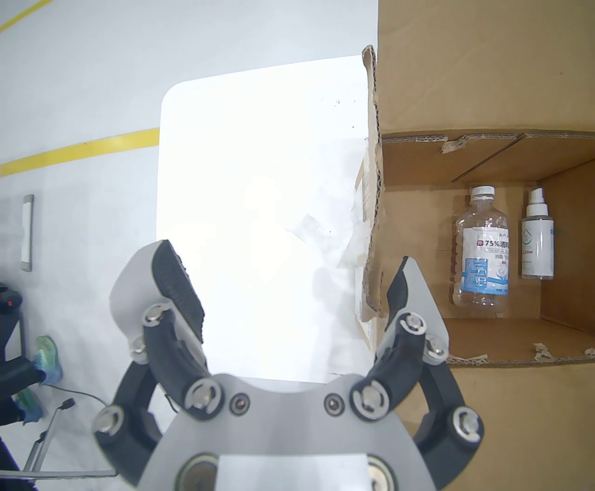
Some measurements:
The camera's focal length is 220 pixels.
<question>What is the maximum extent of the white printed label at x=484, y=244 (centimeters)? Leave out the unit.</question>
<answer>9.0</answer>
<question>closer one? the box / the white printed label at x=484, y=244</question>
<answer>box</answer>
